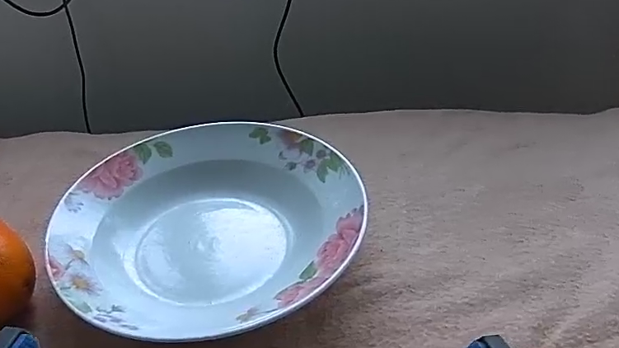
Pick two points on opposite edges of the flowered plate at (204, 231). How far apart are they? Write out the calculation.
Actual span ≈ 17.4 cm
Edge pixels: (47, 271), (364, 192)
Apparent span = √((364 − 47)² + (271 − 192)²) = 327 px
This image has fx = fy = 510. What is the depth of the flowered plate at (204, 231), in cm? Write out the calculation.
Distance from the camera = focal length × actual span ÷ apparent span = 510 × 17.4 ÷ 327 = 27.1 cm
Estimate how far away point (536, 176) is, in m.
0.309
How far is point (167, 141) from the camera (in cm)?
34.0
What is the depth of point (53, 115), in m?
0.574
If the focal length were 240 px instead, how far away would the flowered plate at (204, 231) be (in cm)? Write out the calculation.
Distance from the camera = focal length × actual span ÷ apparent span = 240 × 17.4 ÷ 327 = 12.8 cm
